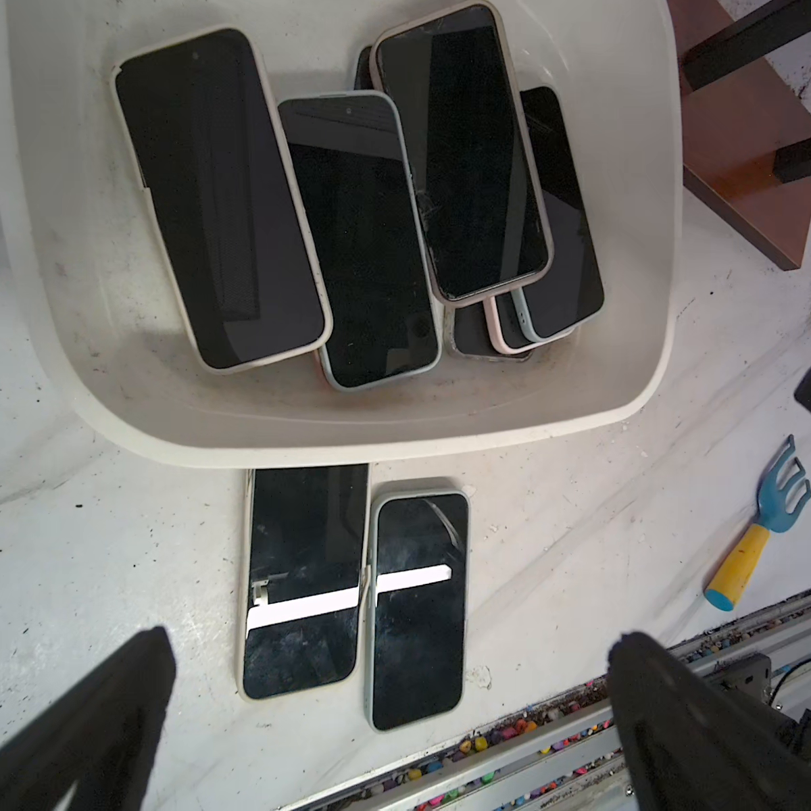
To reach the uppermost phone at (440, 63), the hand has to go right.
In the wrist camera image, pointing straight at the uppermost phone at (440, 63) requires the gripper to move up.
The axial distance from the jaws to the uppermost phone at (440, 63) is 25.0 cm.
